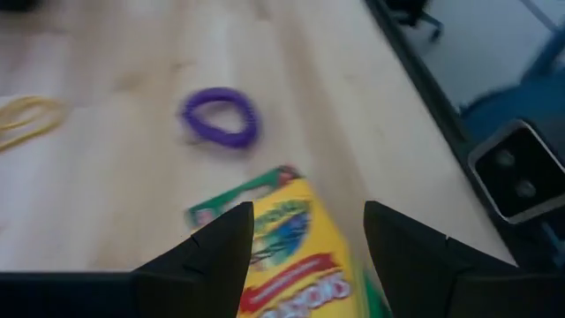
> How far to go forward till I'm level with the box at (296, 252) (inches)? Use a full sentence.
The axial distance from the jaws to the box at (296, 252) is 1.1 inches.
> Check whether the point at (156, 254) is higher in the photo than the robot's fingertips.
No.
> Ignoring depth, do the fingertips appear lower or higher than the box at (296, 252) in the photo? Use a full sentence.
In the photo, the fingertips appear higher than the box at (296, 252).
